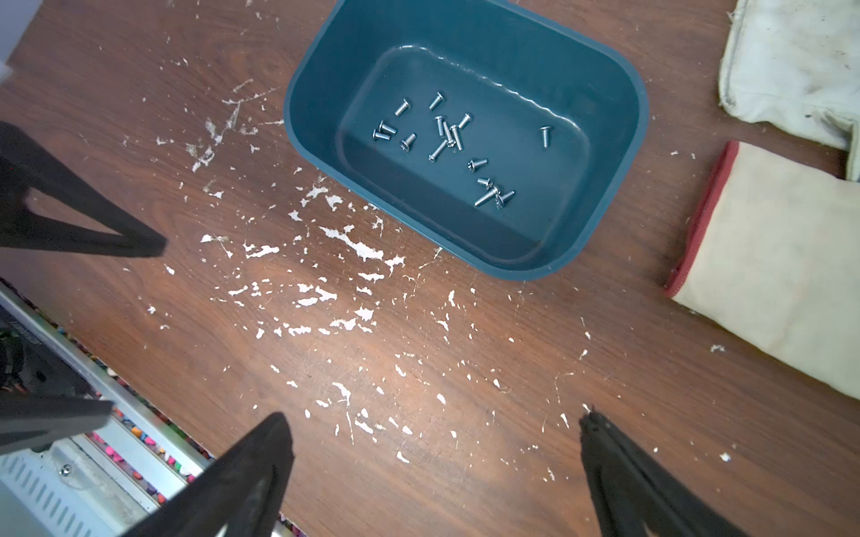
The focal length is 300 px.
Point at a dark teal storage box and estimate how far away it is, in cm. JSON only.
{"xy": [515, 70], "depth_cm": 25.7}
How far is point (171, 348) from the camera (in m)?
0.295
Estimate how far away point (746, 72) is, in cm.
24.3
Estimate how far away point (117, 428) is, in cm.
29.1
